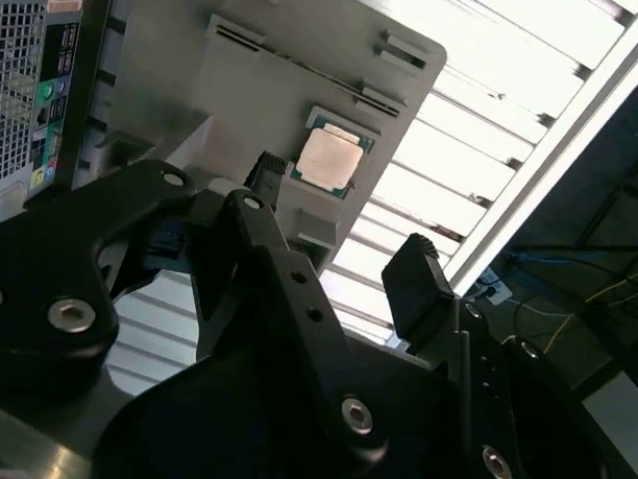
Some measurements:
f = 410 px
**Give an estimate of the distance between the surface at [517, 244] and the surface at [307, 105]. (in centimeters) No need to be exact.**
Around 117 cm

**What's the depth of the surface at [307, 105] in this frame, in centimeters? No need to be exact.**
Around 31 cm

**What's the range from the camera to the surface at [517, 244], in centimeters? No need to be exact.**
Around 129 cm

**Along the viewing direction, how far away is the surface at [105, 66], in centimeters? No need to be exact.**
Around 30 cm

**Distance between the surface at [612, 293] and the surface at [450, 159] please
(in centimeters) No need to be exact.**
Around 138 cm

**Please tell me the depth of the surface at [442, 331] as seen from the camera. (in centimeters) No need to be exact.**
Around 12 cm

